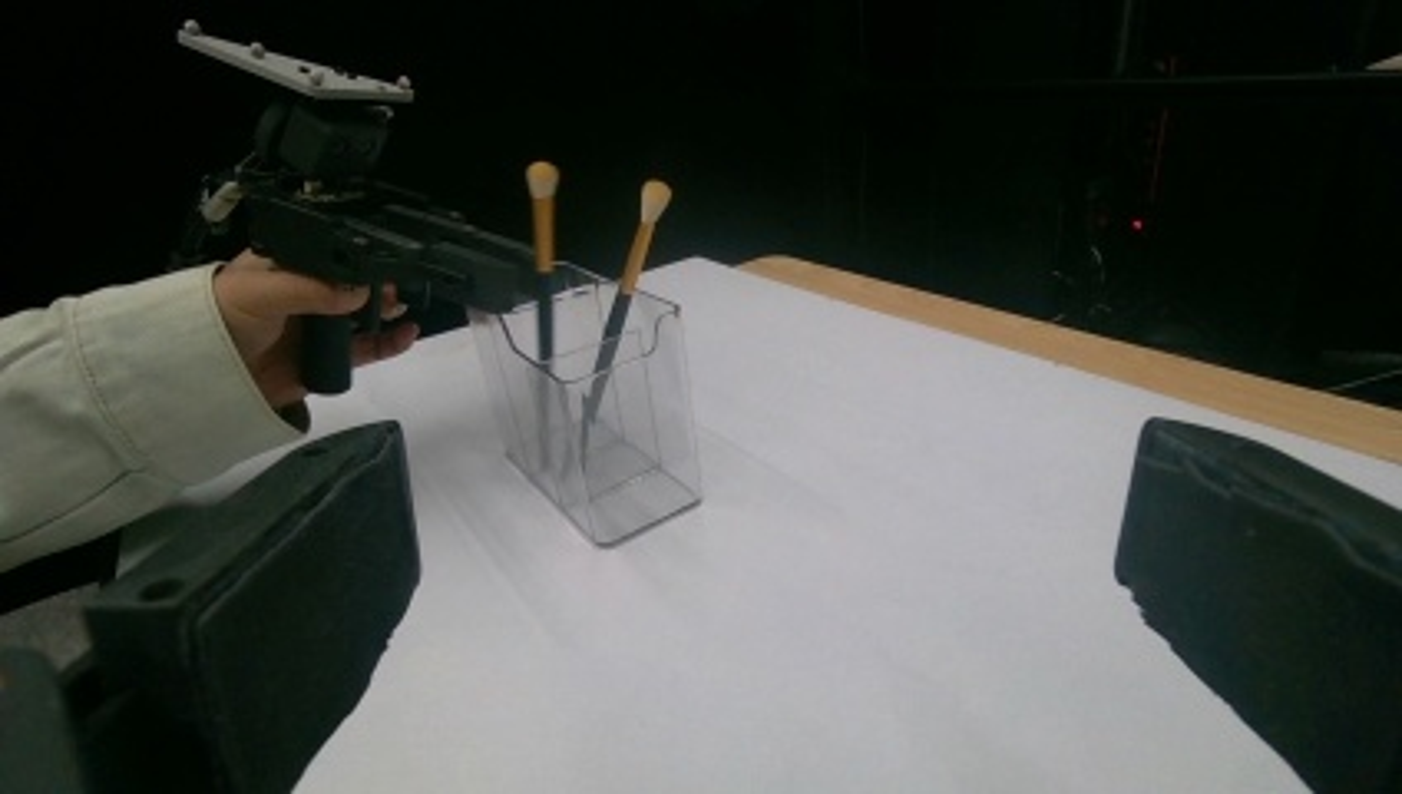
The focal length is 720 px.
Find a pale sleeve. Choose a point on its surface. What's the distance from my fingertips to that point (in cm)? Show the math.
Where the fingertips would meet: pixel (756, 439), depth ≈ 11.2 cm
Pale sleeve: pixel (133, 405), depth ≈ 33.5 cm
Ahead = object depth - fingertip depth = 33.5 - 11.2 = 22.3 cm
Right of the fingertips ≈ -27.4 cm
Down from the fingertips ≈ -0.3 cm
Distance = √(ahead² + right² + down²) = √(22.3² + (-27.4)² + (-0.3)²) = 35.3 cm
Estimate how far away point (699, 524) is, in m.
0.34
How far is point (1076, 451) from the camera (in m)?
0.36
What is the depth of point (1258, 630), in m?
0.06
